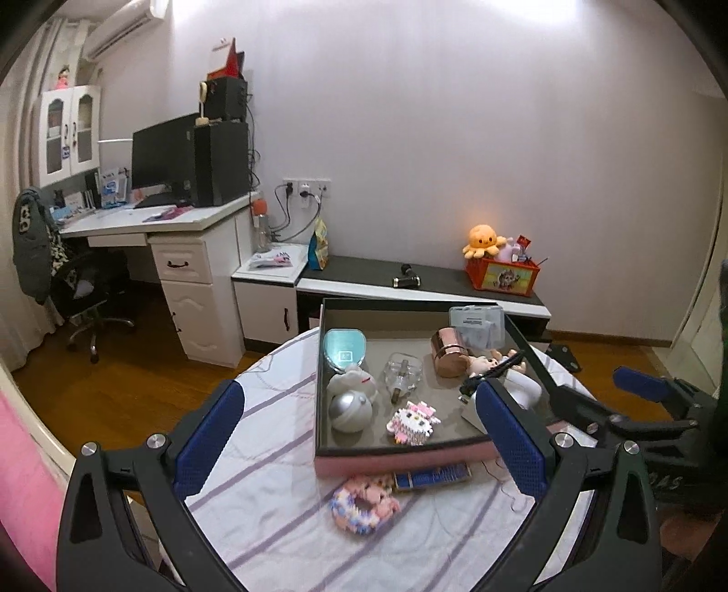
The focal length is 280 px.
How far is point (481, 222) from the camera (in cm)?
129.7
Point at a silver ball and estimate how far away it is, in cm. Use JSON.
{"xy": [351, 410], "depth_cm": 25.7}
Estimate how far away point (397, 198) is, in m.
1.294
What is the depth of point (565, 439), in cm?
6.1
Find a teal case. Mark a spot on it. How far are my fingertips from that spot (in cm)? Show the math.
Where the fingertips would meet: pixel (356, 373), depth ≈ 13.1 cm
Teal case: pixel (344, 349), depth ≈ 34.1 cm
Ahead = object depth - fingertip depth = 34.1 - 13.1 = 21.0 cm
Right of the fingertips ≈ -1.6 cm
Down from the fingertips ≈ 2.5 cm
Straight-line distance = sqrt(ahead^2 + right^2 + down^2) = sqrt(21.0^2 + (-1.6)^2 + 2.5^2) = 21.2 cm
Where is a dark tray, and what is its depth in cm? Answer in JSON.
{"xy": [401, 460], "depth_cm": 21.9}
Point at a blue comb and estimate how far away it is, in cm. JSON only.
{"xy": [432, 476], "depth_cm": 22.6}
